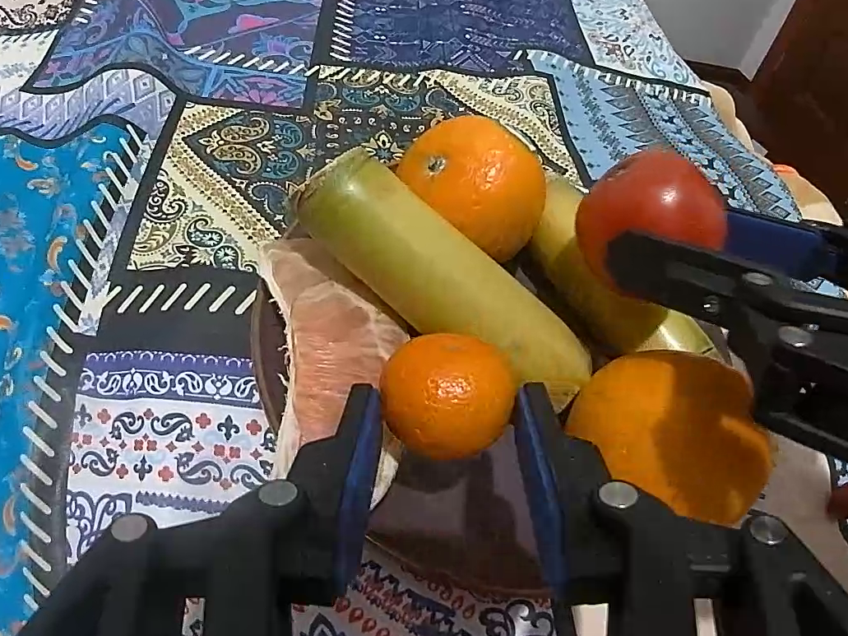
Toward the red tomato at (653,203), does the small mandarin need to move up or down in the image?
up
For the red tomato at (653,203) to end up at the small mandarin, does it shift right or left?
left
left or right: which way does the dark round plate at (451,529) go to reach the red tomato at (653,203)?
right
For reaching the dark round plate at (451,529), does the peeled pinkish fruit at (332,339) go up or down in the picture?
down
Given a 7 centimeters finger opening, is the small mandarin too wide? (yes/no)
No.
